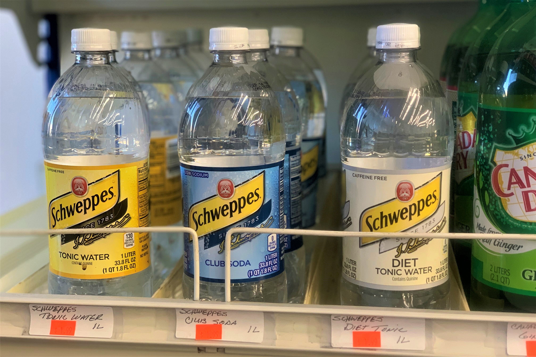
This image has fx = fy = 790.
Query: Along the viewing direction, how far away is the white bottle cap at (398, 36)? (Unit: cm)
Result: The white bottle cap at (398, 36) sits about 55.8 cm away.
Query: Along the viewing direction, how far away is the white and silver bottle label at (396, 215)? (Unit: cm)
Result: The white and silver bottle label at (396, 215) sits about 55.8 cm away.
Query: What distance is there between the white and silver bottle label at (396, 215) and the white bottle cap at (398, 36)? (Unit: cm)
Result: Estimated: 12.8 cm.
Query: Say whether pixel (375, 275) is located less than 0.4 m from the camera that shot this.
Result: no
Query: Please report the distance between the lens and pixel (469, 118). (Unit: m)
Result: About 0.632 m from the camera.
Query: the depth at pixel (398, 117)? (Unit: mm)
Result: Approximately 625 mm.
